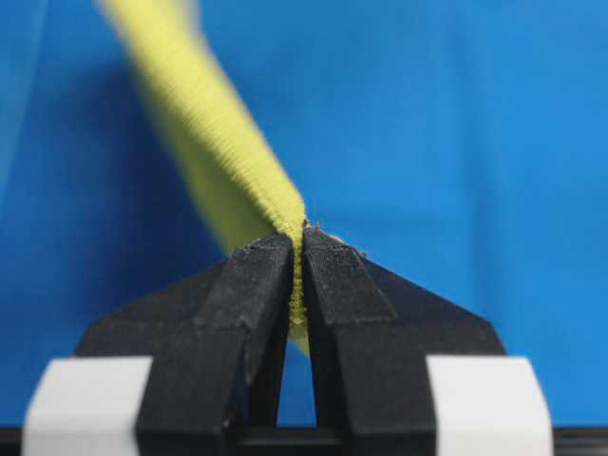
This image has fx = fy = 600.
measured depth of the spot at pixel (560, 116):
31.1 centimeters
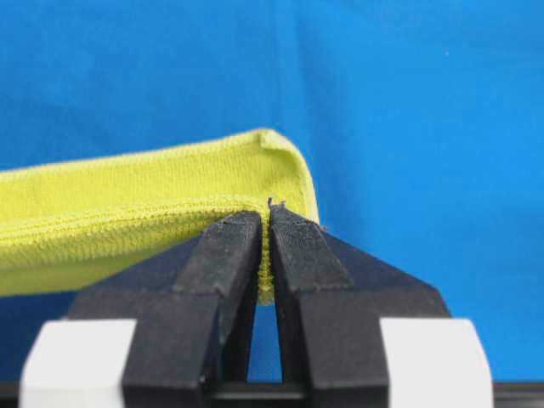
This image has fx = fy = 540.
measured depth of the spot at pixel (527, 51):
22.3 centimeters
